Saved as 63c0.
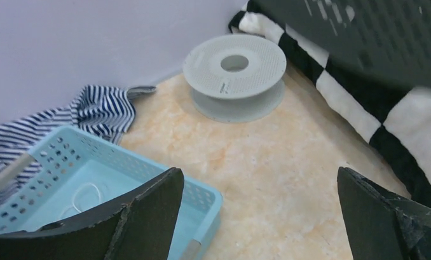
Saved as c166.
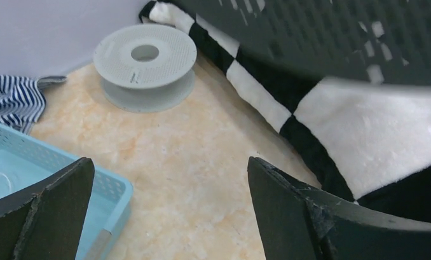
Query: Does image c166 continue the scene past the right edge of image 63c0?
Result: Yes
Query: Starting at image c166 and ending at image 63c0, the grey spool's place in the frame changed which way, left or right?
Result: Right
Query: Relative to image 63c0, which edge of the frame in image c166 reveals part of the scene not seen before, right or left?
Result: Right
